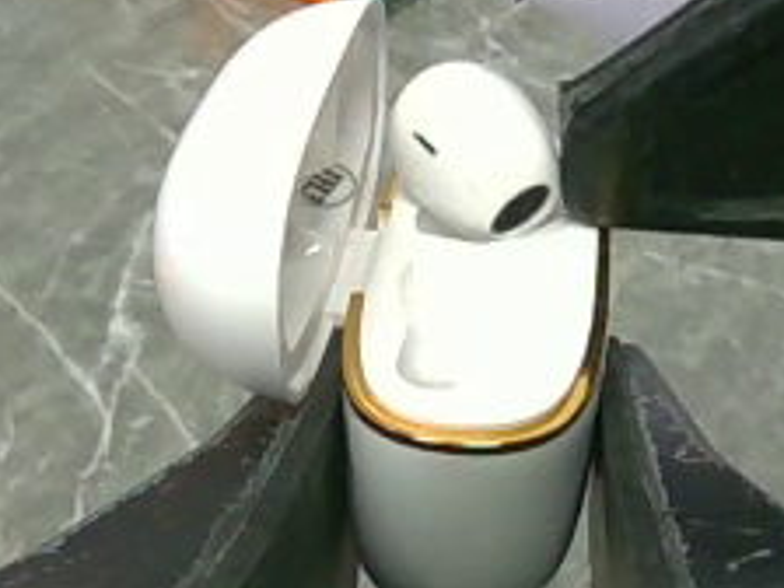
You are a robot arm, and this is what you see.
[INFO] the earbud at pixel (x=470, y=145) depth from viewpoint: 5 inches.
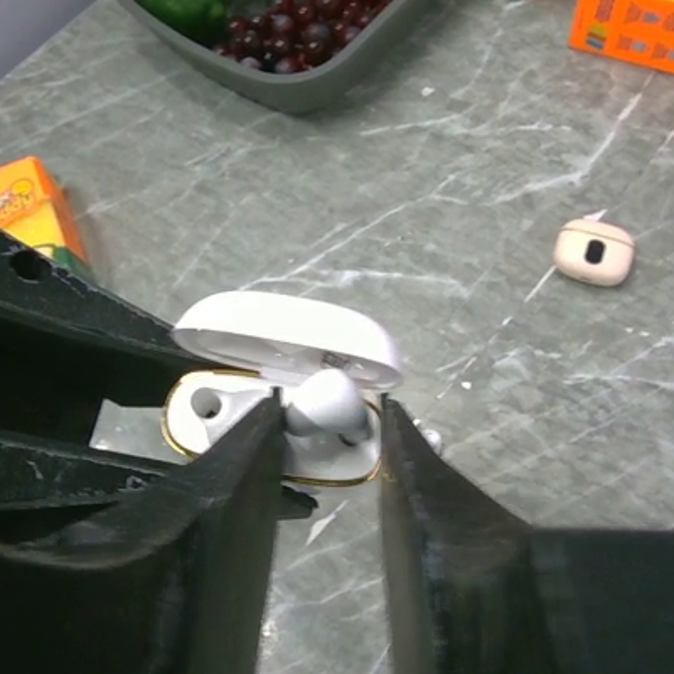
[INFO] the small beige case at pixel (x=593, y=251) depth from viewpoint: 18 inches.
